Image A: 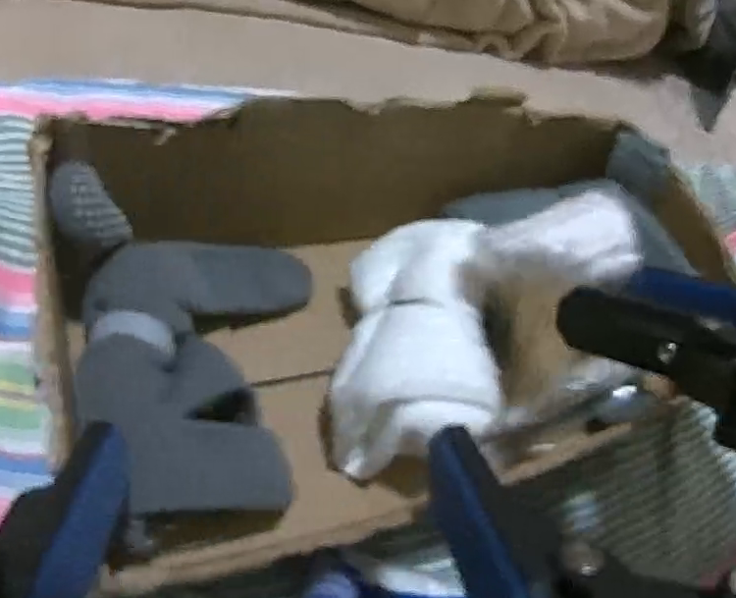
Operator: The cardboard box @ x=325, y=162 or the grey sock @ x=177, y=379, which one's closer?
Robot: the grey sock
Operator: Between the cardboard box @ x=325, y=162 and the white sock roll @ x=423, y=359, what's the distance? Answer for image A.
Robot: about 79 mm
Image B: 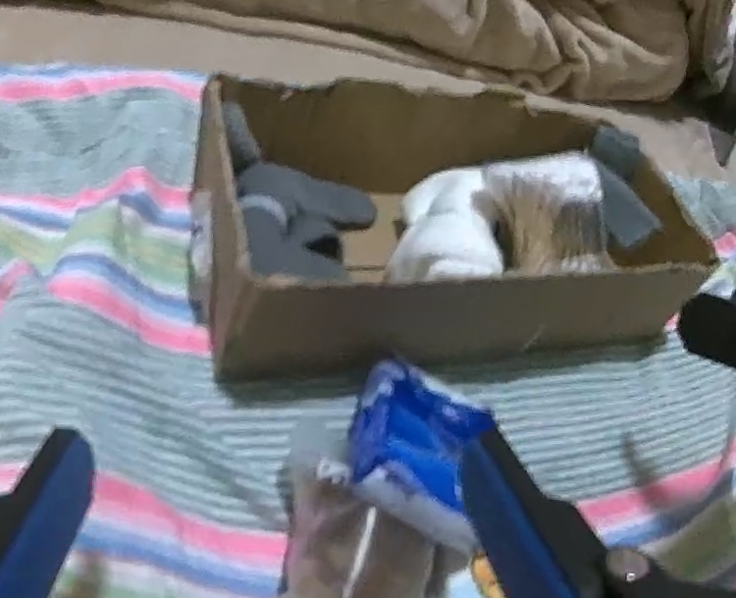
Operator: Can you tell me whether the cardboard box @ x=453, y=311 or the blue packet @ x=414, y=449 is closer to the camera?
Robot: the blue packet
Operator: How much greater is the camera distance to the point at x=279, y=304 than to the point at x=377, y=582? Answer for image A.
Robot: about 58 mm
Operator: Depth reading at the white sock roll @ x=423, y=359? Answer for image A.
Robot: about 175 mm
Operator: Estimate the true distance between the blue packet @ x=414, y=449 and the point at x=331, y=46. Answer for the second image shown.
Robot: about 405 mm
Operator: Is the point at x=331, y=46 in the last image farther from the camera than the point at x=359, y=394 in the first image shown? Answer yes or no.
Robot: yes
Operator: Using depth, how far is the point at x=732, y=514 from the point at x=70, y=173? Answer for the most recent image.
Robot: about 400 mm
